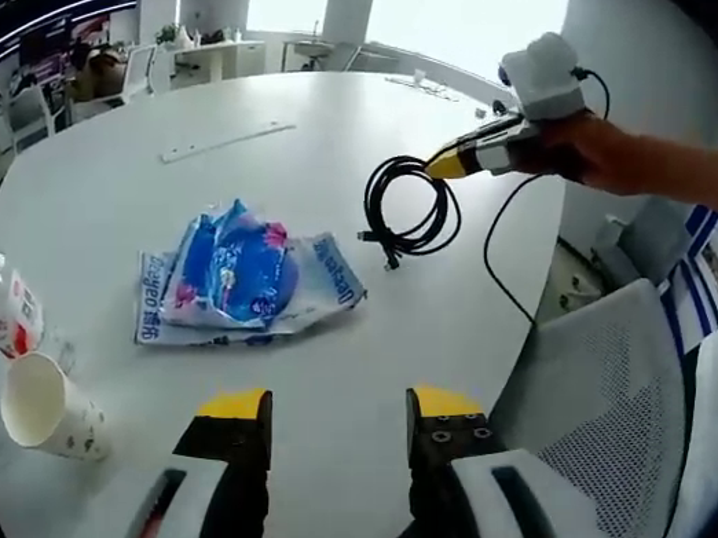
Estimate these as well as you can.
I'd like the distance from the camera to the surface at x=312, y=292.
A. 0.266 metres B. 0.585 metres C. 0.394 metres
A
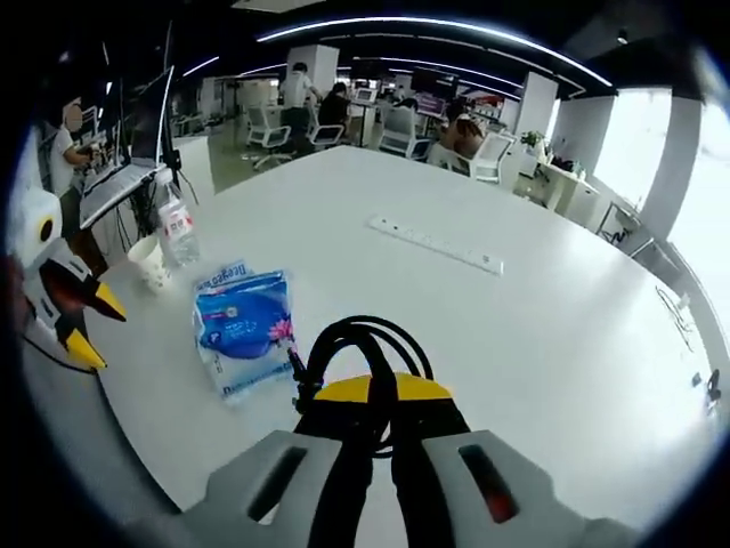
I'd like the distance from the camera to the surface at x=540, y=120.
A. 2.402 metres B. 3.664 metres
B
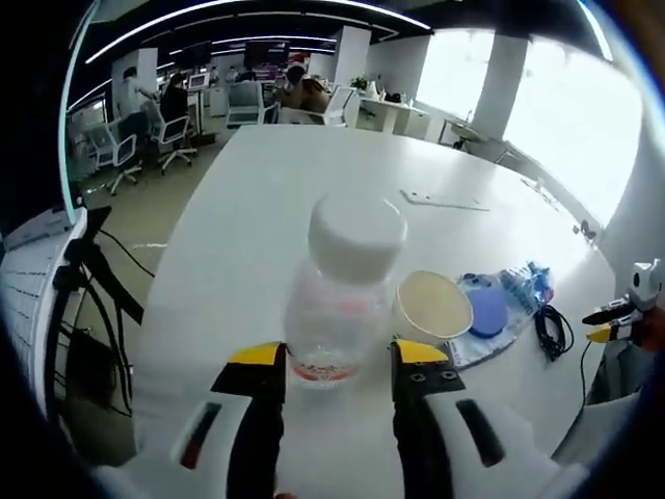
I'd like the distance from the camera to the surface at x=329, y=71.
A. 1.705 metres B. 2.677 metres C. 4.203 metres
C
